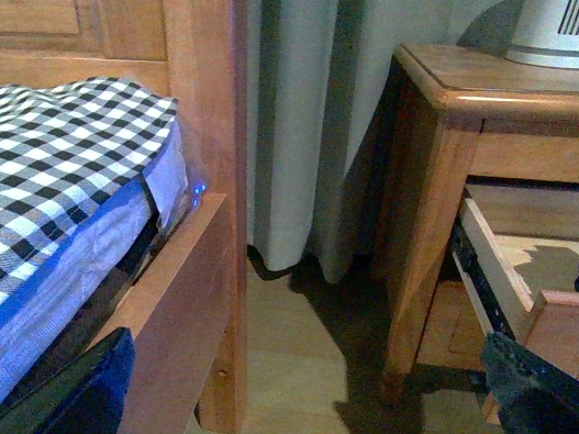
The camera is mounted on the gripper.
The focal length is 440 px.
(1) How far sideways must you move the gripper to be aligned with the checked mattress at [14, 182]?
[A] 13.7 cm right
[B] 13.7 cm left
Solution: B
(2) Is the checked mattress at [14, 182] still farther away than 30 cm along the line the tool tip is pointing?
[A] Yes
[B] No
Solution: B
